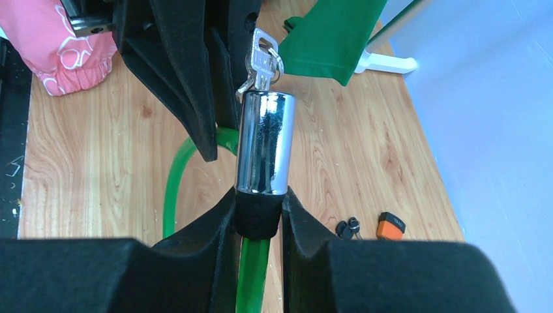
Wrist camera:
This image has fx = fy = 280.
the point at (520, 120) observed depth ... 50.0 cm.
closest to lens, the point at (202, 291) or the point at (262, 77) ... The point at (202, 291).
dist the point at (63, 42) to the point at (537, 295) ... 78.0 cm.
the point at (154, 118) z-depth ... 35.6 cm.
farthest of the point at (63, 42) and the point at (313, 124) ... The point at (313, 124).
viewer distance to the point at (537, 295) ... 48.3 cm.
the point at (154, 118) distance from the point at (520, 120) ... 61.3 cm.
